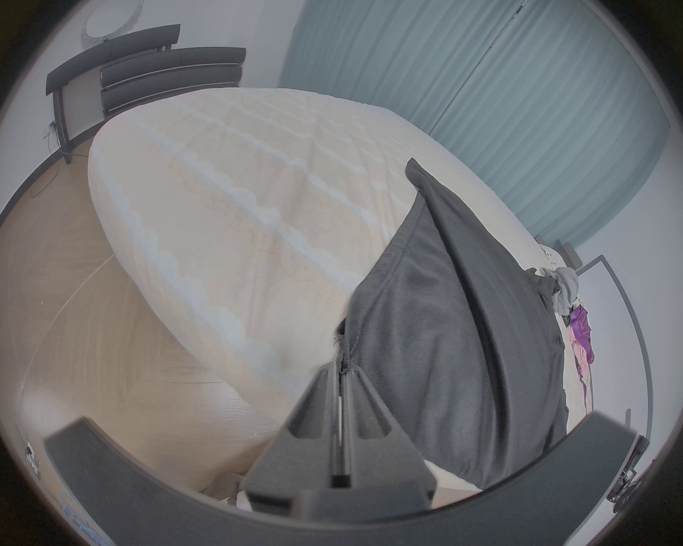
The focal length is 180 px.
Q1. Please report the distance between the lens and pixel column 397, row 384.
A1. roughly 95 millimetres

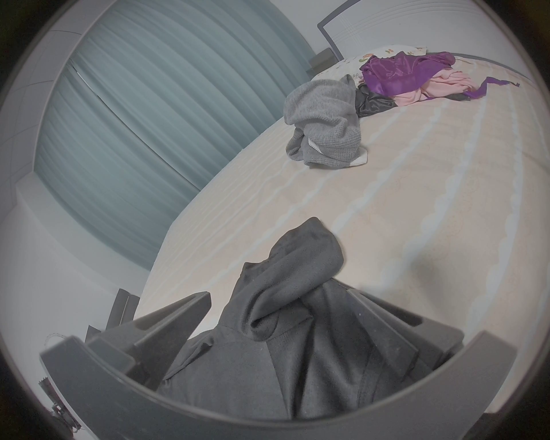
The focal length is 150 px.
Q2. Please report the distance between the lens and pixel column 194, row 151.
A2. roughly 1165 millimetres

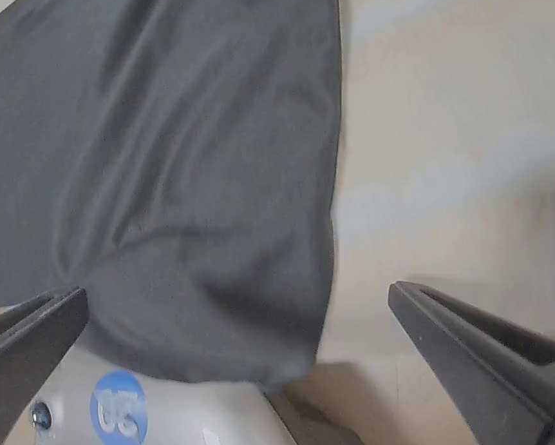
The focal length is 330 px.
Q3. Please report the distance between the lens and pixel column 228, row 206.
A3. roughly 139 millimetres

